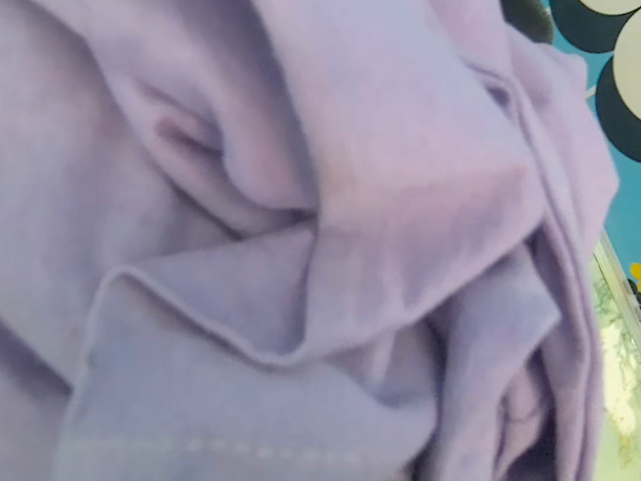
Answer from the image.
For this photo, is point 614,434 or point 61,26 closer to the camera?
point 61,26
Compute the depth of point 455,237 in camera coordinates. (Unit: millimeters) Number only.
77
What's the depth of point 76,19 in this frame? (Unit: millimeters) Number only.
73
